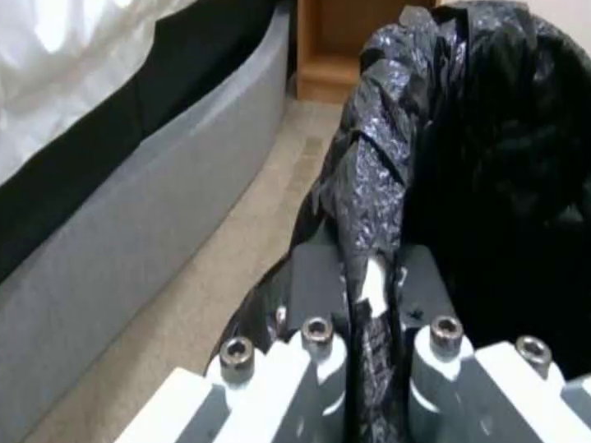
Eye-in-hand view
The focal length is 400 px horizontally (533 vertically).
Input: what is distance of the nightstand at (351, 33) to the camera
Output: 146cm
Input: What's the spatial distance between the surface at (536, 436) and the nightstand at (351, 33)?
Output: 151cm
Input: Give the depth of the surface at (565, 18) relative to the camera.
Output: 128cm
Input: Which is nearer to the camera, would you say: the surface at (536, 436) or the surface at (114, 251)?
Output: the surface at (536, 436)
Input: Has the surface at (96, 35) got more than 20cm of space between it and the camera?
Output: yes
